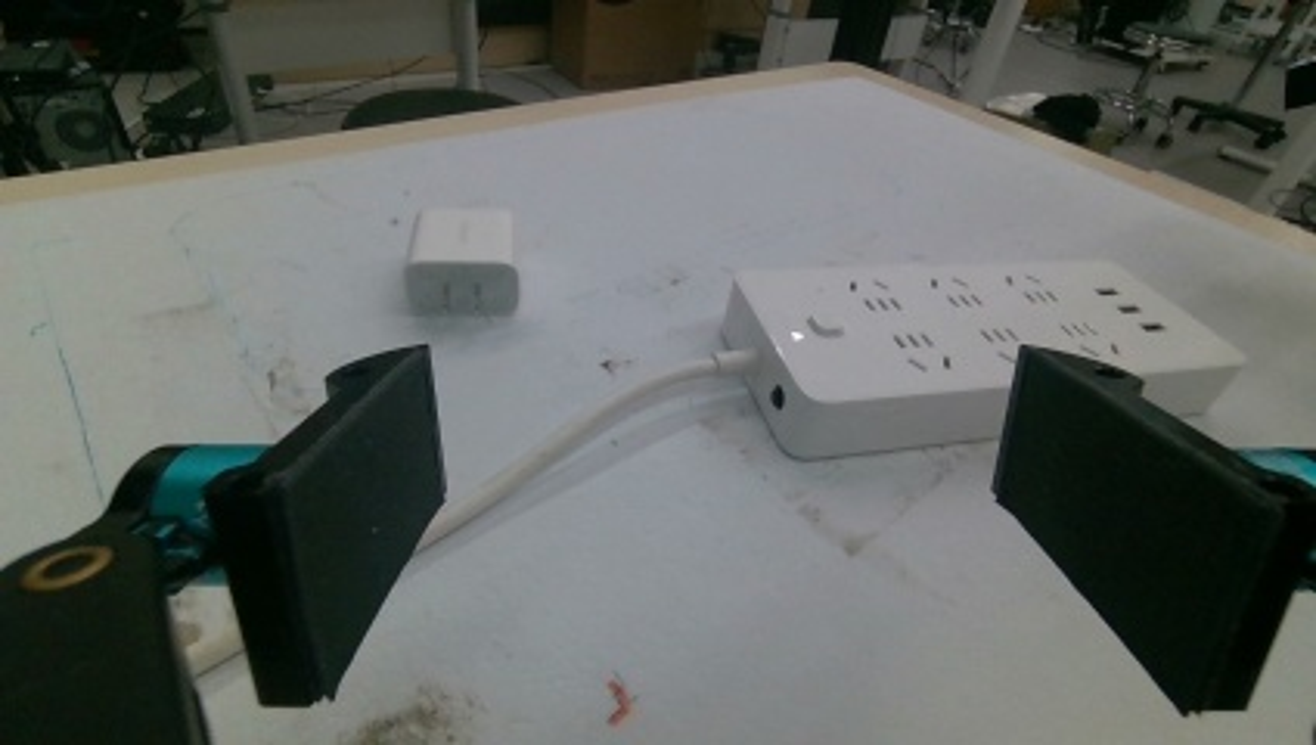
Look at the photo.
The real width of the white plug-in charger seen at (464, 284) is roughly 0.042 meters.
